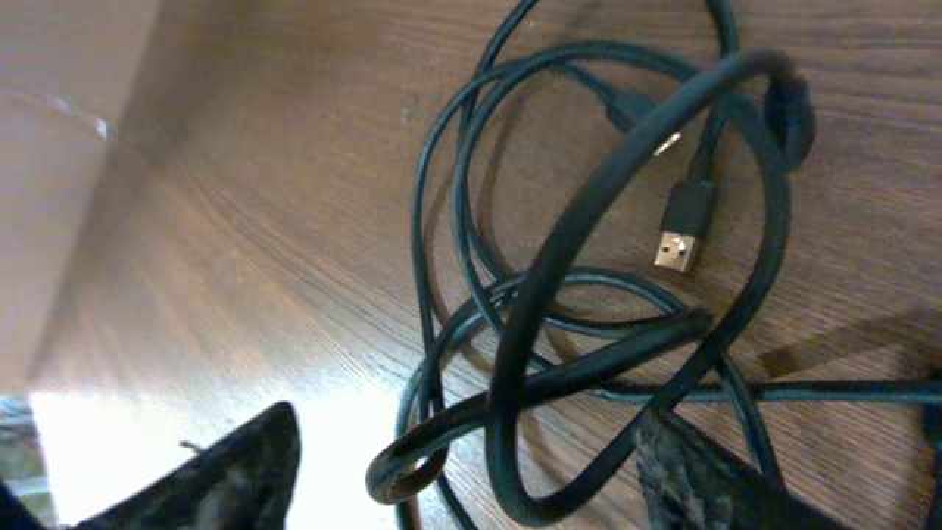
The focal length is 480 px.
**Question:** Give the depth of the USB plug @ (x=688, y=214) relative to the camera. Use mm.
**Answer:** 167 millimetres, roughly.

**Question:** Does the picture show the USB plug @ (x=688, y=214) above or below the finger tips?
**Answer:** In the picture, the USB plug @ (x=688, y=214) is above the finger tips.

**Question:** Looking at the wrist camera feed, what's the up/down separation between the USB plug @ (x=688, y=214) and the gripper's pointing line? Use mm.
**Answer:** Roughly 17 millimetres up.

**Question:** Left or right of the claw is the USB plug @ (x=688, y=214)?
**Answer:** My answer: right.

